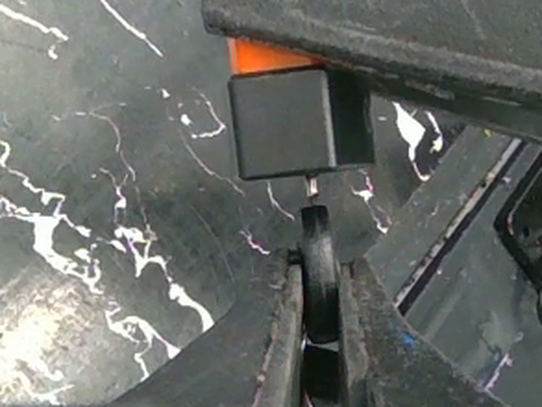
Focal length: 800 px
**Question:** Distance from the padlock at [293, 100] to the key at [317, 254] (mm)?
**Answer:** Roughly 28 mm

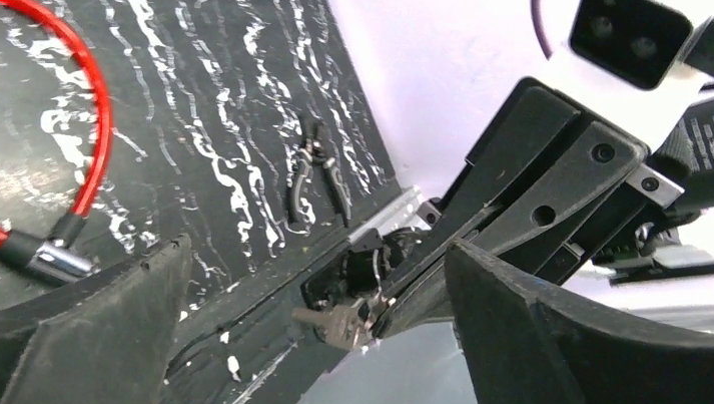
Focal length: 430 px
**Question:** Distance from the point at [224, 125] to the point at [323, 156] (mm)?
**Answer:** Roughly 170 mm

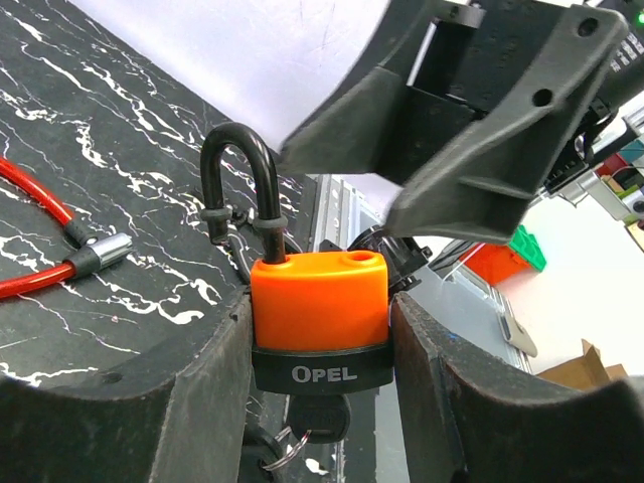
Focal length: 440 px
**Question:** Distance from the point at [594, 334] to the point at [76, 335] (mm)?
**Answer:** Roughly 2637 mm

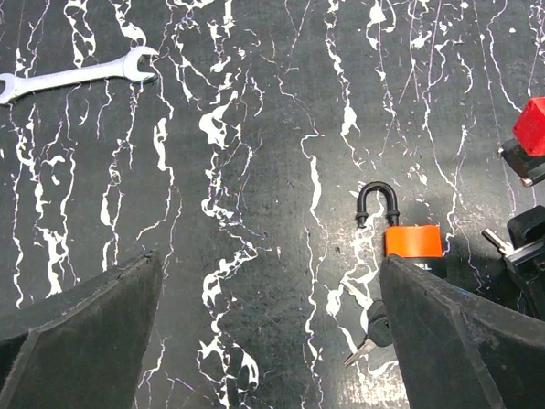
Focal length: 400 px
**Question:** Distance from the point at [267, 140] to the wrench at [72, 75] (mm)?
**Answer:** Roughly 216 mm

